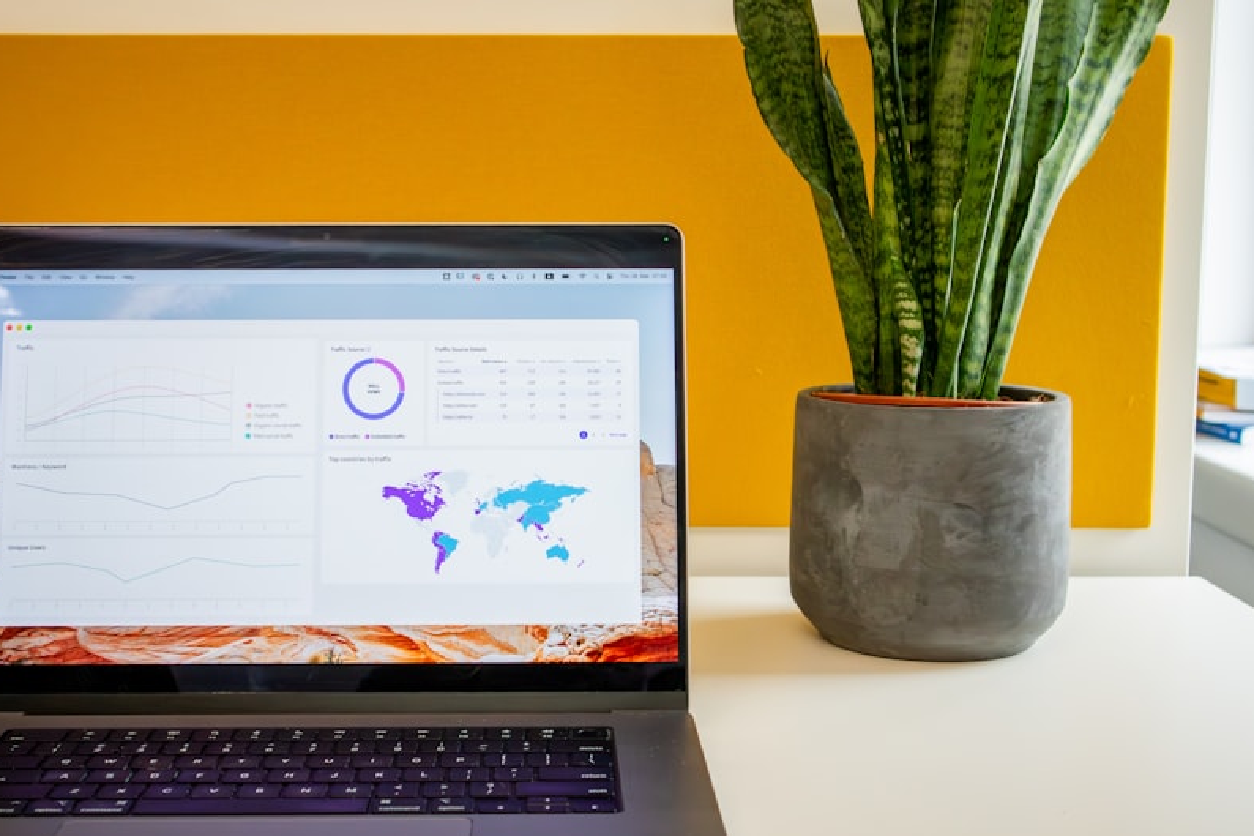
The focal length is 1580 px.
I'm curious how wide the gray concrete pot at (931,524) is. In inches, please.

About 5.4 inches.

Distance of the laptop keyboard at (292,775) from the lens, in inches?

About 25.7 inches.

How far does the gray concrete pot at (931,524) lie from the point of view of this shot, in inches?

About 30.7 inches.

